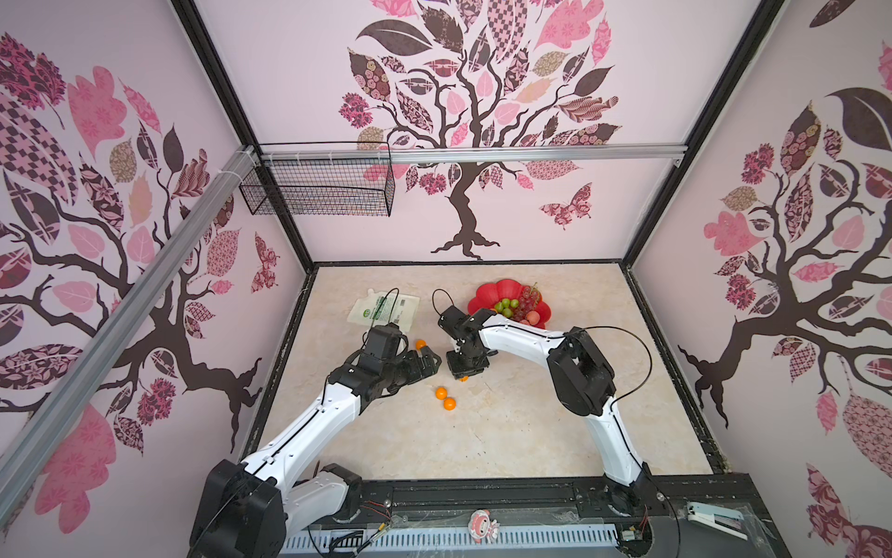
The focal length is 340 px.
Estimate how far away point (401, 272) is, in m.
1.21
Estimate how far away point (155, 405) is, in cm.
63.8
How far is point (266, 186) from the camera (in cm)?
98.1
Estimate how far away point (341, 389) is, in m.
0.56
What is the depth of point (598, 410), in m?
0.57
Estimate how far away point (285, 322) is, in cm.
112.5
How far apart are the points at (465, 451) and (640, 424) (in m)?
0.46
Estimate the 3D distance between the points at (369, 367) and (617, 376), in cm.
70.1
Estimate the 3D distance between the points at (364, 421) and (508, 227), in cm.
77.1
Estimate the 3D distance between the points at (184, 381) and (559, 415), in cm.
86.9
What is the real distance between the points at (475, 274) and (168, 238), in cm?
83.9
